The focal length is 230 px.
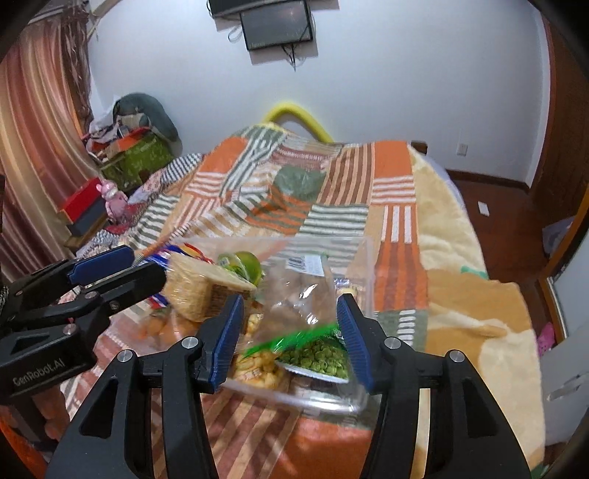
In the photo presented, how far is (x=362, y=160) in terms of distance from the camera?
564 mm

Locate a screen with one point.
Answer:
(276, 26)

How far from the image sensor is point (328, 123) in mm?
1330

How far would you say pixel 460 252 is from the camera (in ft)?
1.07

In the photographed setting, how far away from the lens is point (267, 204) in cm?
48.2

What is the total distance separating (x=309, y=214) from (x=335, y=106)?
3.730 ft

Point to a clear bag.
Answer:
[305, 294]

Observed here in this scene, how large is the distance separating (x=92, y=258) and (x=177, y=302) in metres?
0.08

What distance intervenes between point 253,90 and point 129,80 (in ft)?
3.66

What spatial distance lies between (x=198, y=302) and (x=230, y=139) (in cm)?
71.1

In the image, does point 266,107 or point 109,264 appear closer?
point 109,264

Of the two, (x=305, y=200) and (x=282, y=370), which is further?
(x=305, y=200)

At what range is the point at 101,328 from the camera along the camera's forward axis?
7.3cm

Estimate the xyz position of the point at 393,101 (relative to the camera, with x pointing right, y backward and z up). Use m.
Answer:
(0.670, -1.114, 0.907)

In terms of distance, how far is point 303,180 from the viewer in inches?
20.51

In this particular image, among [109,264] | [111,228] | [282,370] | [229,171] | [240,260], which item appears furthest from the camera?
[111,228]

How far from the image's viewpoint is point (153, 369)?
0.207 ft

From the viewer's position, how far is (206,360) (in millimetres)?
70

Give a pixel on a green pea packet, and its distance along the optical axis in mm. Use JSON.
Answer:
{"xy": [316, 353], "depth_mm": 156}

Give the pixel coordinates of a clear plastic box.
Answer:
[363, 258]

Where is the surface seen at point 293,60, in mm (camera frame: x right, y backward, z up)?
(34, -1048, 1113)
